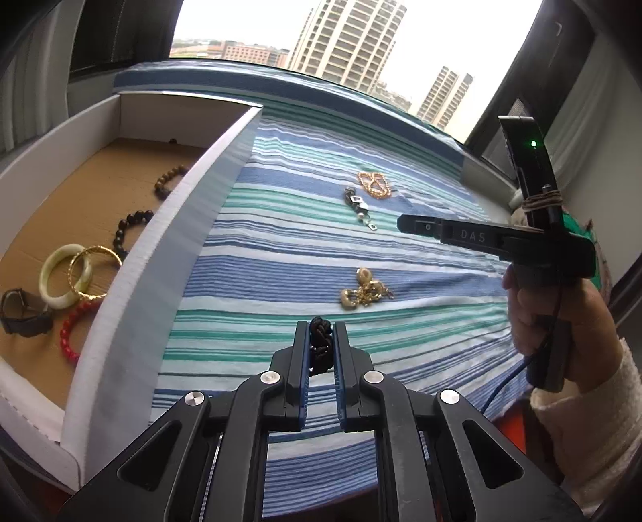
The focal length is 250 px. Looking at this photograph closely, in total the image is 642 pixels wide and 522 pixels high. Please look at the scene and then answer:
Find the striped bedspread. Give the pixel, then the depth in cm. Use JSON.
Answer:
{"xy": [281, 241], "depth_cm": 30.9}

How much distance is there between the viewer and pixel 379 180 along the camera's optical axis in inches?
21.03

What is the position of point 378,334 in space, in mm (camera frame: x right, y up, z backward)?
(68, -77, -267)

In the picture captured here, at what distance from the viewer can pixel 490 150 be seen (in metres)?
0.997

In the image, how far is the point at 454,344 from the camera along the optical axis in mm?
296

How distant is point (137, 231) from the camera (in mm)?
231

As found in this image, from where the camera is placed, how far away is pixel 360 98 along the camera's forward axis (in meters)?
0.659

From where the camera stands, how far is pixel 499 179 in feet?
3.124

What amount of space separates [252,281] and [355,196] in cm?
26.5

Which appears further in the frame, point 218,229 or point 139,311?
point 218,229

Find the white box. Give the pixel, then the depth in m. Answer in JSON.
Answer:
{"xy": [133, 305], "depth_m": 0.104}

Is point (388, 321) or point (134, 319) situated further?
point (388, 321)

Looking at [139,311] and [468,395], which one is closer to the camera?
[139,311]

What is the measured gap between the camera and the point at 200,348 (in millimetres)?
190

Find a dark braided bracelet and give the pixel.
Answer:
[320, 341]

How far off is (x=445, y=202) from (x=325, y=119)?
42.1 centimetres

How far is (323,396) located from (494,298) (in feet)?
1.366

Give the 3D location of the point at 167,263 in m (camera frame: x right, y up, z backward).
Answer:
(-0.107, 0.002, -0.153)

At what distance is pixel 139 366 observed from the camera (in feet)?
0.384

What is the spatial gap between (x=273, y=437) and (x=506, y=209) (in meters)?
1.460
